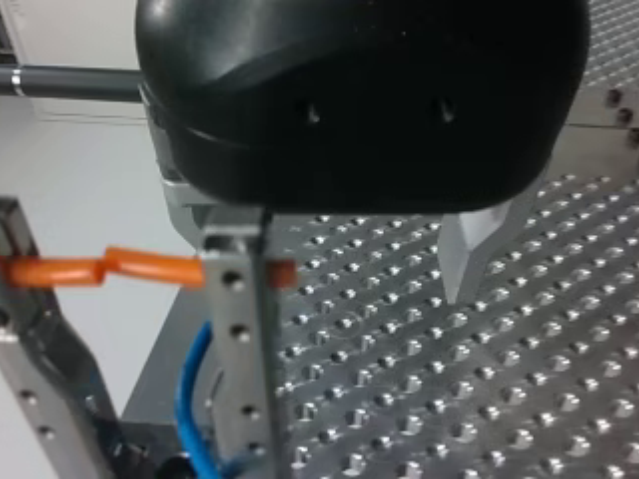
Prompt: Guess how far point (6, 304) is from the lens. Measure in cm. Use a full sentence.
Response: Judging by eye, point (6, 304) is 6.0 centimetres from the camera.

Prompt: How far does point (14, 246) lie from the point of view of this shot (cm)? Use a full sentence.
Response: Point (14, 246) is at a depth of 6.1 centimetres.

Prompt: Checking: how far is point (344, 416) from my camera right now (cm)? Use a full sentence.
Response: The camera is separated from point (344, 416) by 23.6 centimetres.

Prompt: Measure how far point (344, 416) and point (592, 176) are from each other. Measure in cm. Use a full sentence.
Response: In the real scene, point (344, 416) and point (592, 176) are separated by 23.1 centimetres, point to point.

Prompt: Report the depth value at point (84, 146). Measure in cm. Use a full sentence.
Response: From the lens, point (84, 146) is about 178.7 centimetres away.

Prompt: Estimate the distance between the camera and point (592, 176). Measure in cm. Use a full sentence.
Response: From where the picture was taken, point (592, 176) is about 37.3 centimetres away.

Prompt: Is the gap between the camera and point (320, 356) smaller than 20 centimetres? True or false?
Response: False

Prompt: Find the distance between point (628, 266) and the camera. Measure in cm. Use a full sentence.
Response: The distance from the camera to point (628, 266) comes out to 30.6 centimetres.

